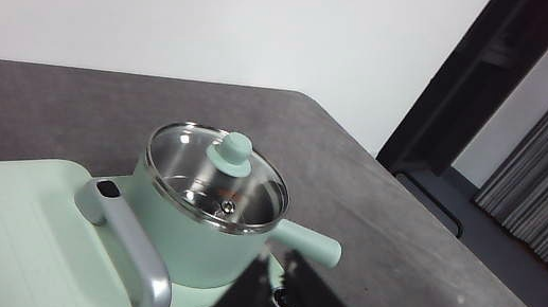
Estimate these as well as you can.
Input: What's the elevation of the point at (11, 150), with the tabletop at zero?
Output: 0 millimeters
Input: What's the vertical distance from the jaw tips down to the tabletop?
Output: 332 millimeters
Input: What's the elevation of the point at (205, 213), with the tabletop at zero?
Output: 149 millimeters
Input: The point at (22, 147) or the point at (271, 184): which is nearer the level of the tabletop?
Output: the point at (22, 147)
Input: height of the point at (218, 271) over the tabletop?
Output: 82 millimeters
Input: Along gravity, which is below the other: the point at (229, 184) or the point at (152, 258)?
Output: the point at (152, 258)
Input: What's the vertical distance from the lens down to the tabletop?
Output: 410 millimeters
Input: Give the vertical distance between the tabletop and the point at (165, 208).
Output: 130 millimeters
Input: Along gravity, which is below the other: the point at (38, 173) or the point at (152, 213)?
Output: the point at (38, 173)
